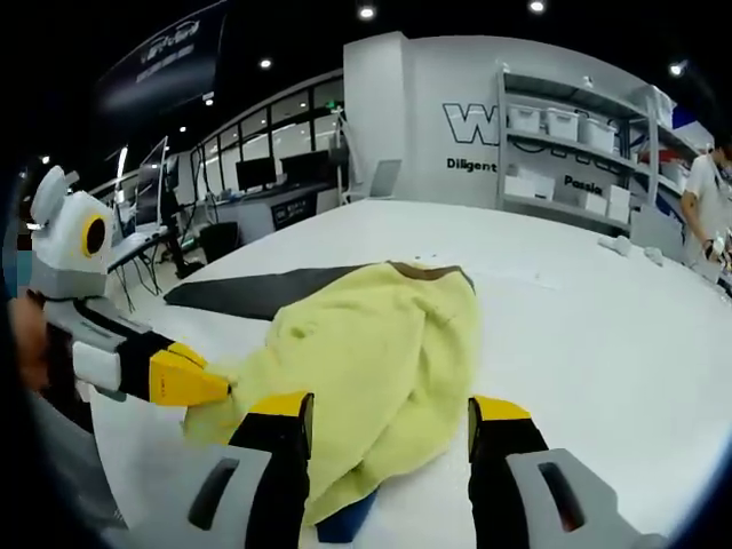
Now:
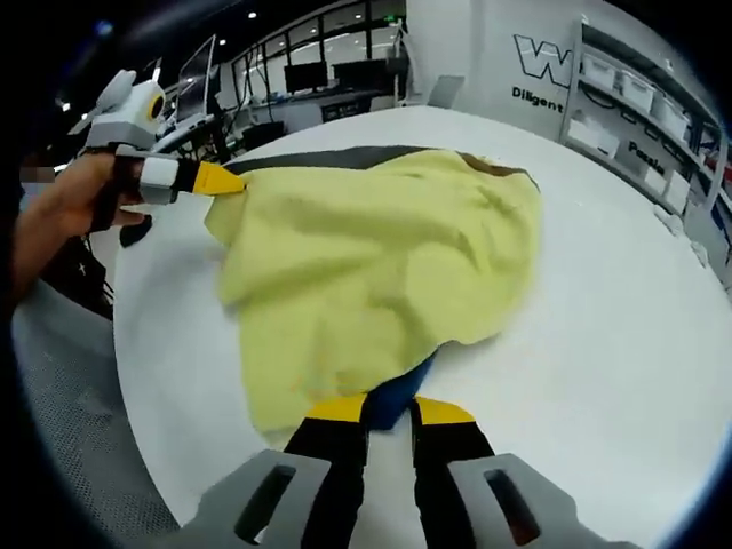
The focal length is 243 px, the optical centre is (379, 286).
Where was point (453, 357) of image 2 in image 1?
[401, 479]
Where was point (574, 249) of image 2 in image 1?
[517, 335]
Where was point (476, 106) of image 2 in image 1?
[416, 186]
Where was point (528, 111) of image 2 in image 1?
[465, 178]
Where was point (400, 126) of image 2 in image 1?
[341, 232]
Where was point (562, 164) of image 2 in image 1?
[500, 234]
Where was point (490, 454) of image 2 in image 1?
on the gripper
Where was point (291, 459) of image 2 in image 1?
on the gripper
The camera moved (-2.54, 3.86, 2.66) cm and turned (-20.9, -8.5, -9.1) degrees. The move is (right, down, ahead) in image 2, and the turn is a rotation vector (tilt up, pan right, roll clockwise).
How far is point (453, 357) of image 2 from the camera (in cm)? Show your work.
Same point in image 1: (401, 479)
Lens distortion: too large to triangulate
Depth ≈ 13.8 cm
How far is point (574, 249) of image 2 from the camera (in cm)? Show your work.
Same point in image 1: (517, 335)
Lens distortion: too large to triangulate
Depth ≈ 20.4 cm
